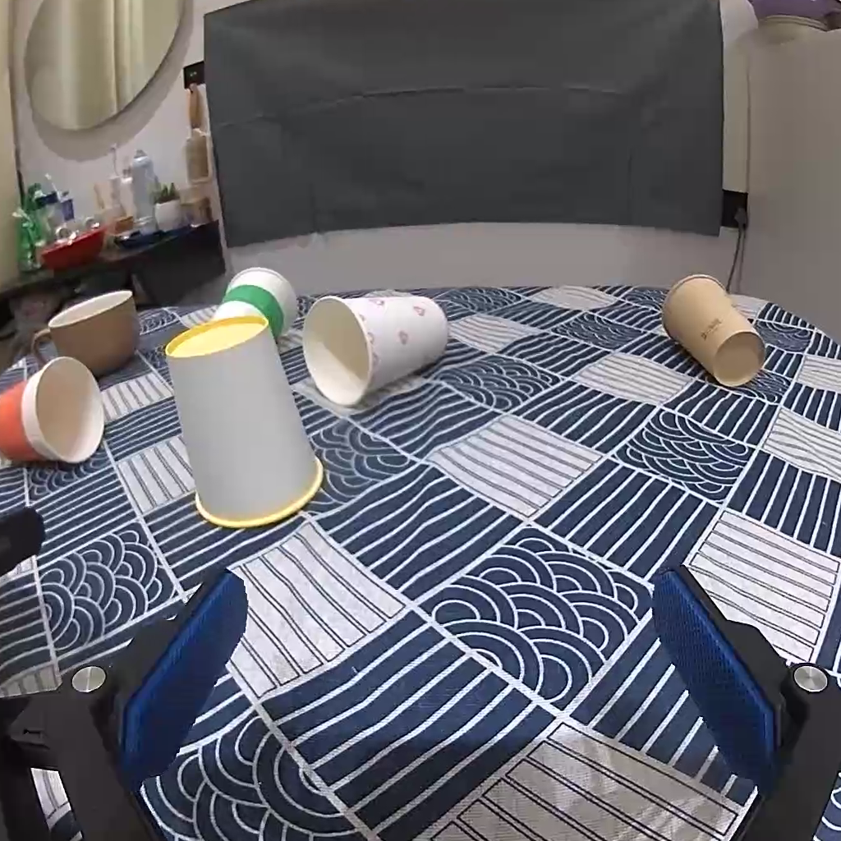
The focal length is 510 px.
**From the camera's view, would pushing the yellow-rimmed cup at column 255, row 464 on its right side make it slide toward the tan cup at column 701, row 315?**
no

**Panning a tight window horizontally from the yellow-rimmed cup at column 255, row 464 toward the tan cup at column 701, row 315: is that a pan to the right or left?**
right

**Imagine walking toward the camera from a point far beyond both objects along its line of sight. Which would you reach second, the tan cup at column 701, row 315 or the yellow-rimmed cup at column 255, row 464?**
the yellow-rimmed cup

**If a fog effect that thickens with distance were added to this image, which of the yellow-rimmed cup at column 255, row 464 or the tan cup at column 701, row 315 would stay more clearly visible?**
the yellow-rimmed cup

